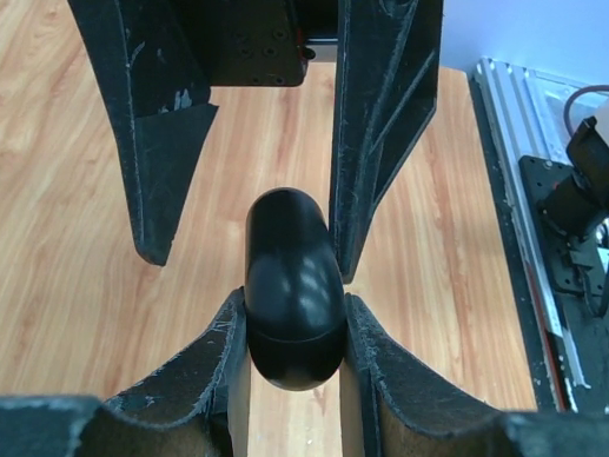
> Out of the spot at x=231, y=20 and the spot at x=27, y=174, which is closer in?
spot at x=231, y=20
> How far off is the spot at x=83, y=18 from whoever took this picture (cm)? No need to be exact.
15
> How far off is the spot at x=553, y=344 from whoever took this picture (cm)? No need to be exact.
51
> Range to the spot at x=184, y=98 (cm)? No need to be exact.
18
> Where along the depth axis is the spot at x=534, y=364, counting from the camera (cm)? No need to be exact.
49
> Distance of the spot at x=83, y=18 relative to the spot at x=553, y=344 (cm)? No need to be exact.
51
